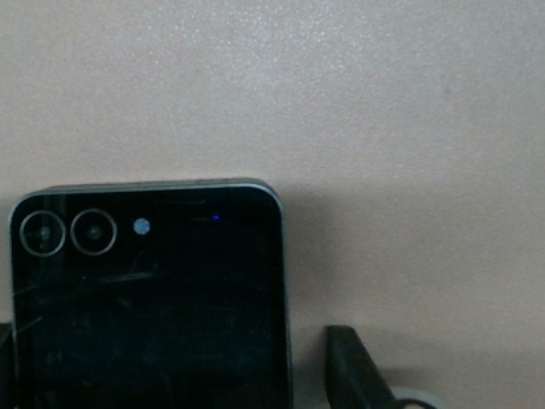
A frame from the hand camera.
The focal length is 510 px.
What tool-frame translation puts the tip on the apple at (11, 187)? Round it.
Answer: This image doesn't seem to have an apple in it.
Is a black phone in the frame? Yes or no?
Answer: Yes
